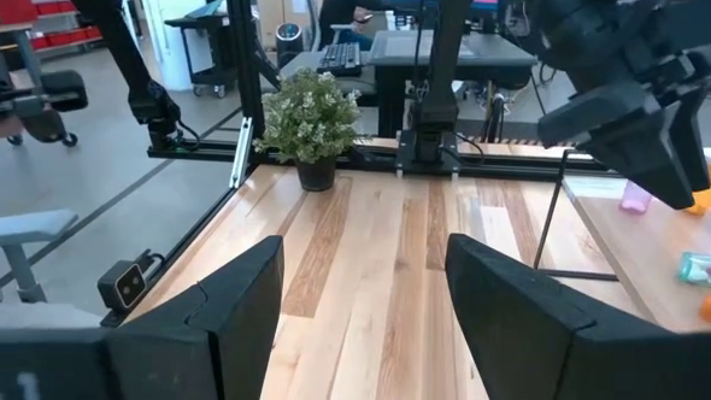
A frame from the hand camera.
How far ahead of the fingertips is the pink bottle, measured along the gripper's pointing direction? Use cm. Format: JSON
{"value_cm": 26.5}
What's the sideways correction so the jaws line up with the pink bottle? Use cm. Format: JSON Count right as positive.
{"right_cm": 29.8}
